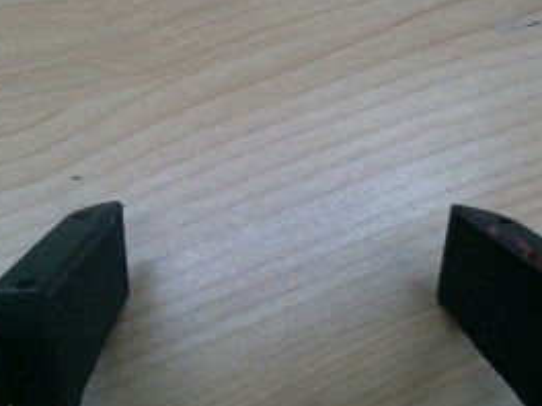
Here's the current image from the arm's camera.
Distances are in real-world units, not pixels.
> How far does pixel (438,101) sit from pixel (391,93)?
0.014 meters
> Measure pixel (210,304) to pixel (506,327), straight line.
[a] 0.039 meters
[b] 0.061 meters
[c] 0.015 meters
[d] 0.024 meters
[b] 0.061 meters
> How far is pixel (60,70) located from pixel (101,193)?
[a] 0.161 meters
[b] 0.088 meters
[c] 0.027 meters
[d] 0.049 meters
[d] 0.049 meters
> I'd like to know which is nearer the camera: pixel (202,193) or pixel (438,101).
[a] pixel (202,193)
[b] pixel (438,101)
[a] pixel (202,193)
